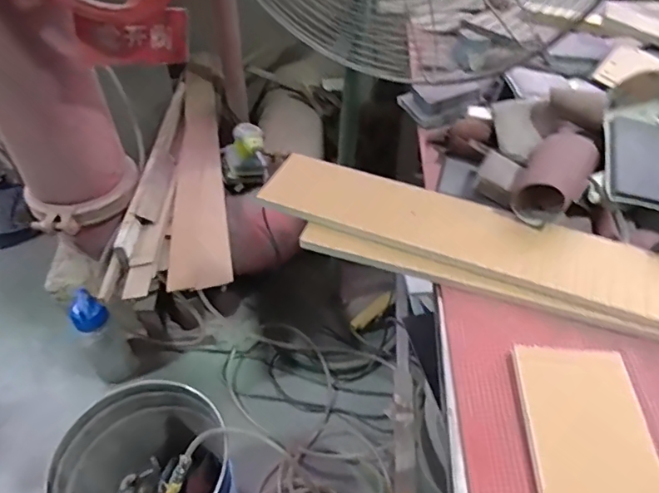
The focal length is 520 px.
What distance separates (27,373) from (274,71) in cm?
116.5

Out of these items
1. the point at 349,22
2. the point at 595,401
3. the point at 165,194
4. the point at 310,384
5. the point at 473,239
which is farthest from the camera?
the point at 310,384

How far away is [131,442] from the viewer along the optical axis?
40.76 inches

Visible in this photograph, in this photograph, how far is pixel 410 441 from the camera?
1.019 metres

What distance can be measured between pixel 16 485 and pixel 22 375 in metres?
0.301

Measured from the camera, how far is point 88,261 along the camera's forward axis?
49.24 inches

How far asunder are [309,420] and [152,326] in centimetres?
46.5

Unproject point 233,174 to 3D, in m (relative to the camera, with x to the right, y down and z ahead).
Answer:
(-0.232, -0.175, 1.256)

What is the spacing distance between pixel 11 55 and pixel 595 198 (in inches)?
41.92

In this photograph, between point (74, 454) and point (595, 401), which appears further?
point (74, 454)

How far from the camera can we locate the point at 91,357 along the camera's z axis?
4.578 ft

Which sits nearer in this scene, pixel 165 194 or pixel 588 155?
pixel 588 155

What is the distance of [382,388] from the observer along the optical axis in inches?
51.94

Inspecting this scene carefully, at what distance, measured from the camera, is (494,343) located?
23.00 inches

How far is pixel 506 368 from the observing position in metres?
0.563

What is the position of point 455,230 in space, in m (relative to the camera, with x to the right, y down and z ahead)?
(0.168, -0.021, 0.688)

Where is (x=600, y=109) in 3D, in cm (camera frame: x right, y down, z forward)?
(37.1, -18.8, 70.4)

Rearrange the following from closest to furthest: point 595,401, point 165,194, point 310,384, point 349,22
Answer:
point 595,401 → point 349,22 → point 165,194 → point 310,384

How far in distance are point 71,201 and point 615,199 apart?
108.0 centimetres

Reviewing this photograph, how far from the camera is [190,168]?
1.289 m

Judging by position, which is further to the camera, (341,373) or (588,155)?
(341,373)

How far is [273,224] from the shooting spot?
48.71 inches

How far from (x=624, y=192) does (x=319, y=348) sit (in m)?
0.876
